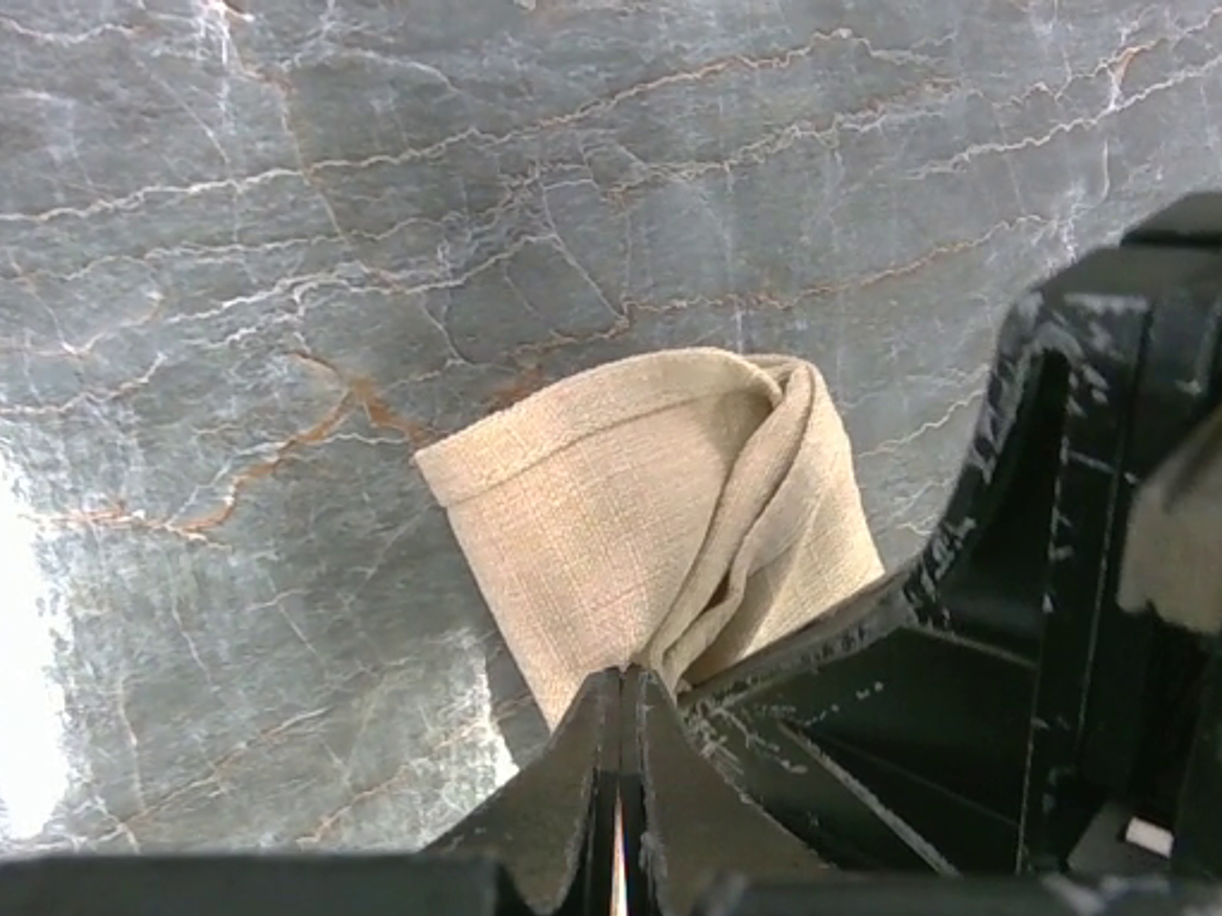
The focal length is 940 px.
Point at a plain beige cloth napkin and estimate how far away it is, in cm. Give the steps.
Position in the image: (658, 515)
Edges: (489, 601), (840, 425)
Size in the image = √((840 − 489)² + (601 − 425)²) = 393 px
Actual size ≈ 7.1 cm
Distance from the camera = focal length × actual size ÷ size in the image = 940 × 7.1 ÷ 393 = 17.0 cm
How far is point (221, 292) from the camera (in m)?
0.155
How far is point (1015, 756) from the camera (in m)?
0.114
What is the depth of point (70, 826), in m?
0.162
